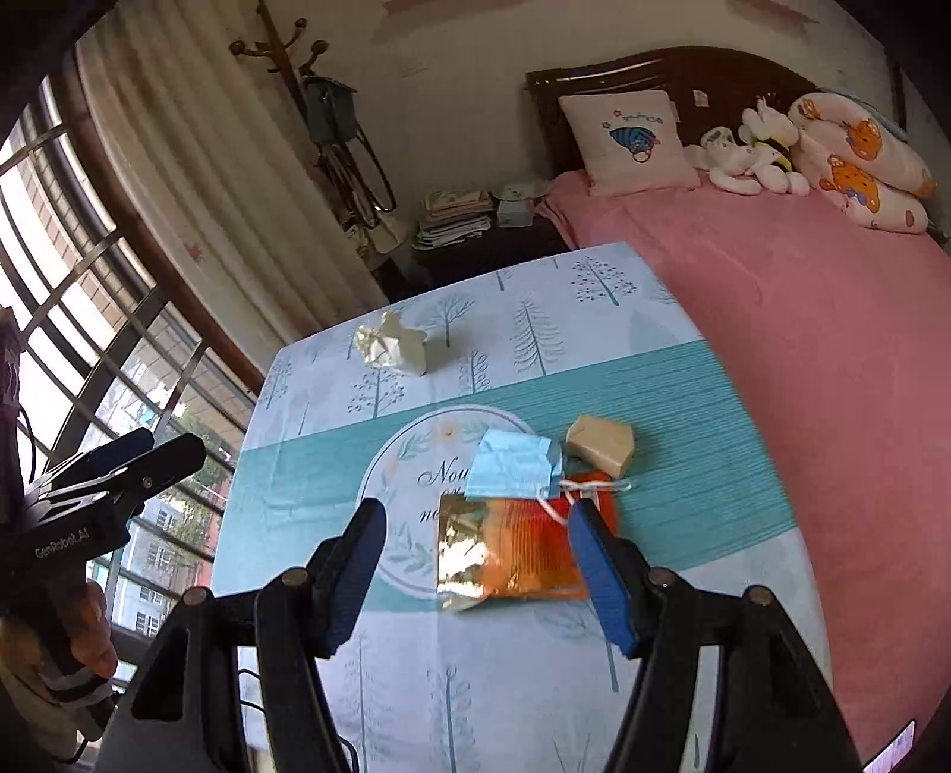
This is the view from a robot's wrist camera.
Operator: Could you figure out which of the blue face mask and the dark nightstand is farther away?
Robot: The dark nightstand.
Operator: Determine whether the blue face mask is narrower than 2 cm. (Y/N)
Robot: N.
